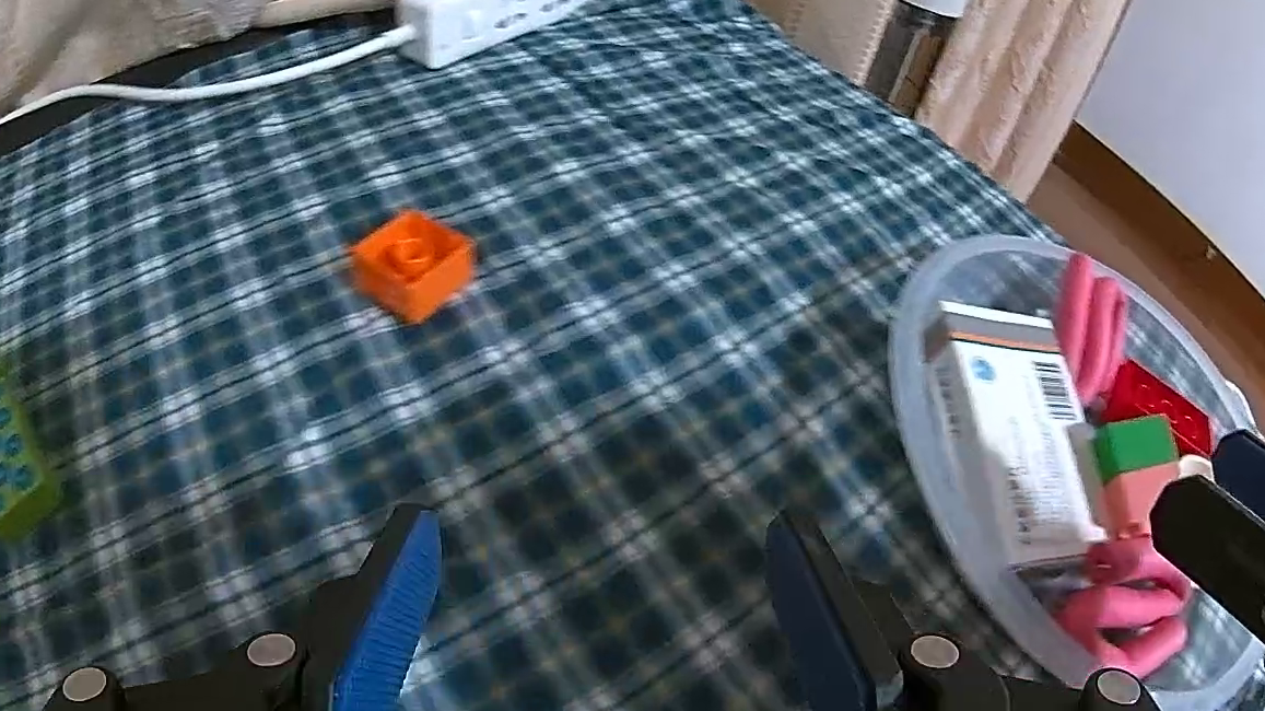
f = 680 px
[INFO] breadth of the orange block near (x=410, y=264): 3.8 centimetres
